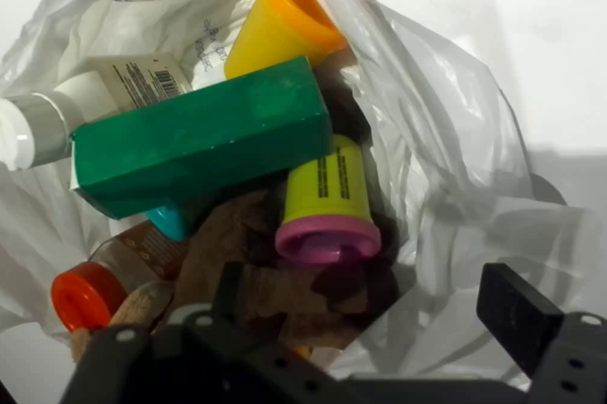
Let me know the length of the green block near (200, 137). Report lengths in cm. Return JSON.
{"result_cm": 11}
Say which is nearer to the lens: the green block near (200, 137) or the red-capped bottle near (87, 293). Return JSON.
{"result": "green block"}
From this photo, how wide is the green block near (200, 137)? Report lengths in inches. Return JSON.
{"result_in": 2}
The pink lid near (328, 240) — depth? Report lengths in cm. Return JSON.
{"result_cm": 21}
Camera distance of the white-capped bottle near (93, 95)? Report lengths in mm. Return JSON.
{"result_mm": 211}
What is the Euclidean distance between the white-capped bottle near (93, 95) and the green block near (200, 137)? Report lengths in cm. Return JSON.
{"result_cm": 7}
